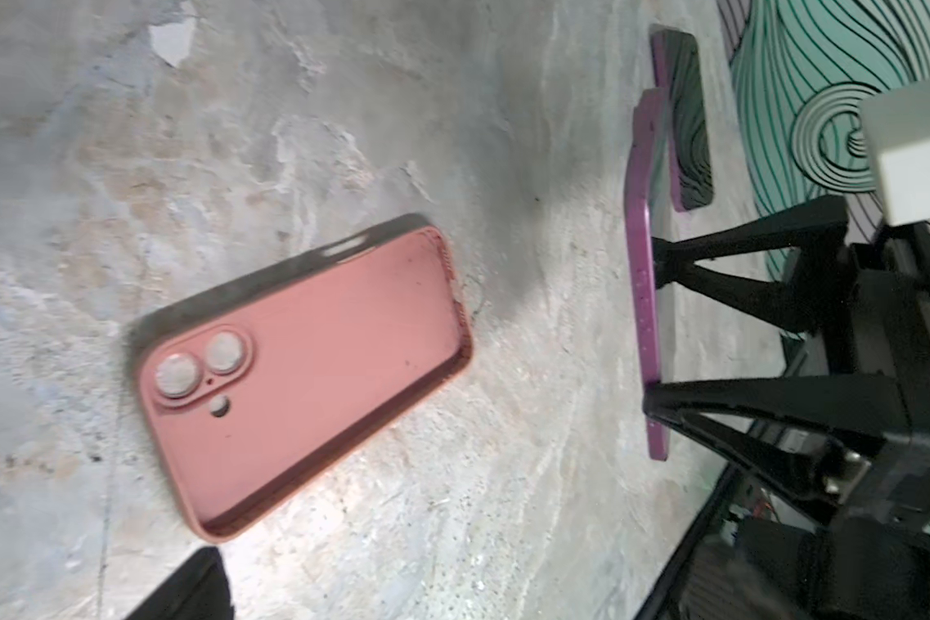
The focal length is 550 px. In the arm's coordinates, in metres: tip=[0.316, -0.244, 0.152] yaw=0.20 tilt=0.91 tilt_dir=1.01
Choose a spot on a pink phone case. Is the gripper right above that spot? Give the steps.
Pink phone case: at (320, 358)
Spot straight below the gripper: (189, 450)
Error right in the picture ≈ 0.051 m
Error up in the picture ≈ 0.029 m
Picture right, in the arm's axes = (cos(yaw), sin(yaw)) = (cos(0.20), sin(0.20)) = (0.980, 0.199)
Picture up, in the arm's axes = (-sin(yaw), cos(yaw)) = (-0.199, 0.980)
Move = error right · picture right + error up · picture up = 0.051 · (0.980, 0.199) + 0.029 · (-0.199, 0.980) = (0.044, 0.039) m
Goal = tip + move = (0.316, -0.244) + (0.044, 0.039) = (0.360, -0.205) m
Length of the move = √(0.044² + 0.039²) = 0.059 m
Lined up (within 0.02 m)? 0.059 ≥ 0.02, so no
